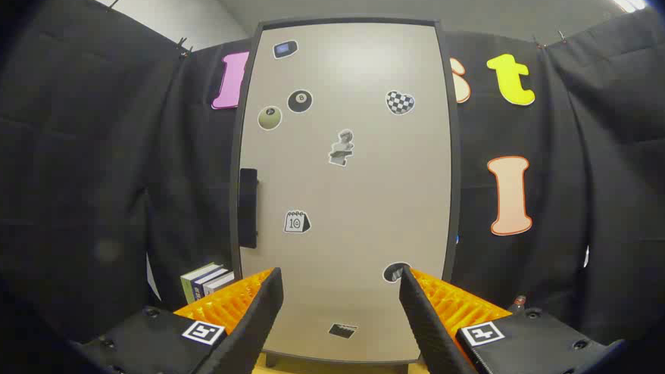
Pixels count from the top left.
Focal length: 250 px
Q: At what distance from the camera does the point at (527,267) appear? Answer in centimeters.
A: 64.6 centimeters.
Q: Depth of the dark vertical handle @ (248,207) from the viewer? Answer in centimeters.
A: Approximately 39.3 centimeters.
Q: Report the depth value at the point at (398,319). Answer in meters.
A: I'd say 0.387 meters.
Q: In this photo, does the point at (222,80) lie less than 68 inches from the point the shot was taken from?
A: Yes.
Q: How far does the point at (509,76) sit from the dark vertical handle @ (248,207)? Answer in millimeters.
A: ~1031 millimeters
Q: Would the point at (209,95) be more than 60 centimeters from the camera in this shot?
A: Yes.
